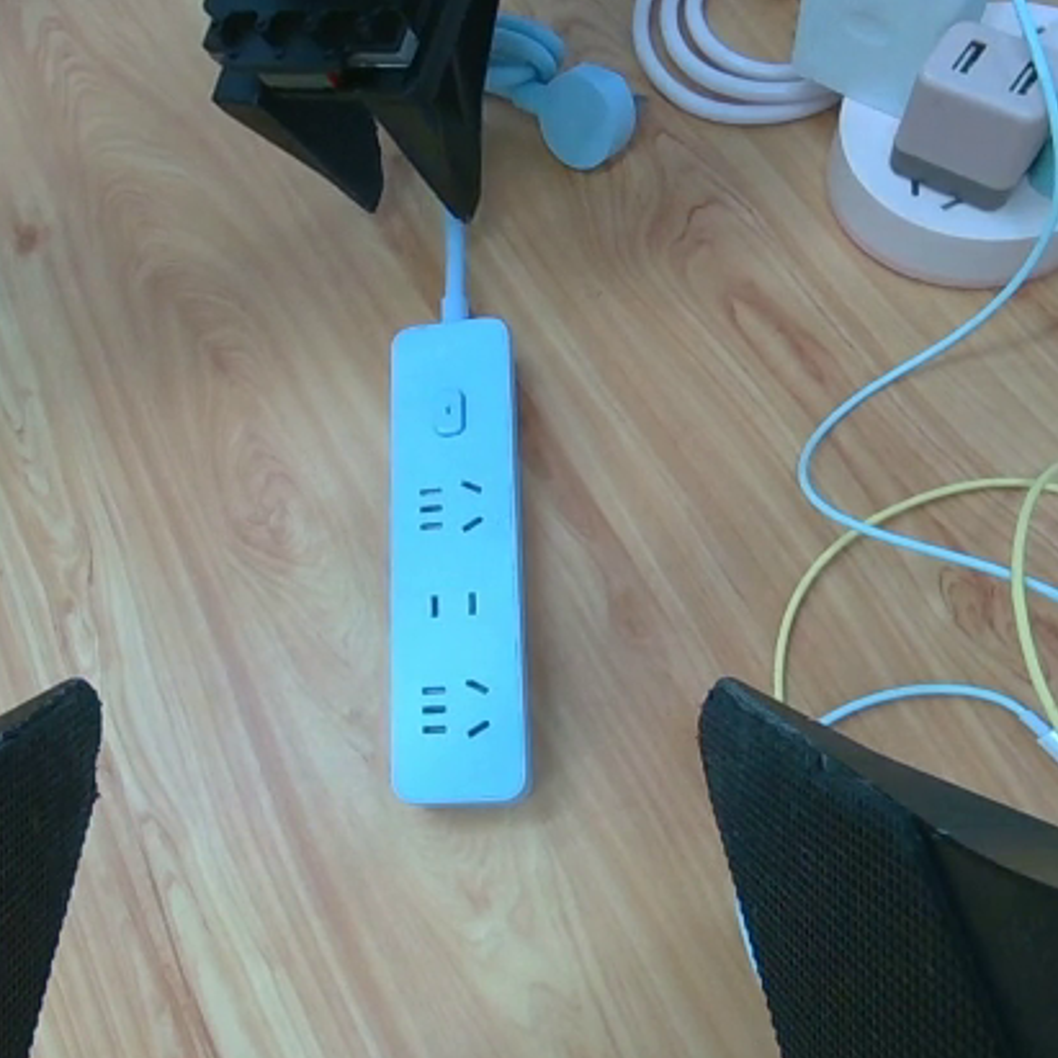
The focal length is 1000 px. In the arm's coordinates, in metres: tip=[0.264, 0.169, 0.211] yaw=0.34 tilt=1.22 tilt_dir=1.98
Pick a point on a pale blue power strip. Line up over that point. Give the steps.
Pale blue power strip: pixel (456, 498)
Spot straight below the gripper: (520, 843)
Offset right in the picture ~ -0.014 m
Offset up in the picture ~ 0.112 m
Picture right, in the arm's axes = (cos(yaw), sin(yaw)) = (cos(0.34), sin(0.34)) = (0.943, 0.333)
Picture up, in the arm's axes = (-sin(yaw), cos(yaw)) = (-0.333, 0.943)
Move = offset right * picture right + offset up * picture up = -0.014 * (0.943, 0.333) + 0.112 * (-0.333, 0.943) = (-0.050, 0.101) m
Target = tip + move = (0.264, 0.169) + (-0.050, 0.101) = (0.214, 0.270) m
Length of the move = sqrt((-0.050)**2 + 0.101**2) = 0.113 m
Lined up to begin with (within 0.02 m)? 0.113 >= 0.02, so no
